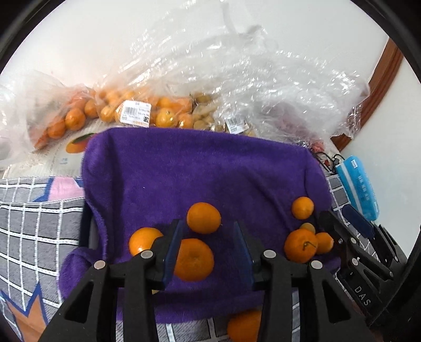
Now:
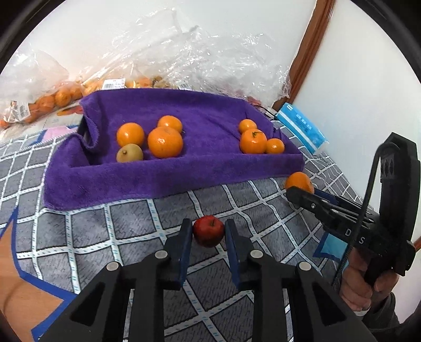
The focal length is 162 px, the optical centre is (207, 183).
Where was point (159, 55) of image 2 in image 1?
[202, 68]
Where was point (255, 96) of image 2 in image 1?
[318, 133]
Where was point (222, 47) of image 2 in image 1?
[296, 72]
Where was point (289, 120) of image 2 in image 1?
[349, 179]
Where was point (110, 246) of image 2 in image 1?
out of view
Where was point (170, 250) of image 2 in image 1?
on the gripper
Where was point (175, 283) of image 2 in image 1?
on the gripper
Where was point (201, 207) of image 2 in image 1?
[216, 328]
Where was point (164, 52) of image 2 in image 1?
[211, 64]
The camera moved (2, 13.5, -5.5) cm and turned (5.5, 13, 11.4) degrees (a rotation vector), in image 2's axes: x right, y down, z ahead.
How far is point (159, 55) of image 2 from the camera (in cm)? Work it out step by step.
Same point in image 1: (202, 68)
Lens distortion: too large to triangulate
Depth by eye ≈ 26.5 cm
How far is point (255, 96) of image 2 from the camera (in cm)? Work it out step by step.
Same point in image 1: (318, 133)
Lens distortion: too large to triangulate
Depth by eye ≈ 43.5 cm
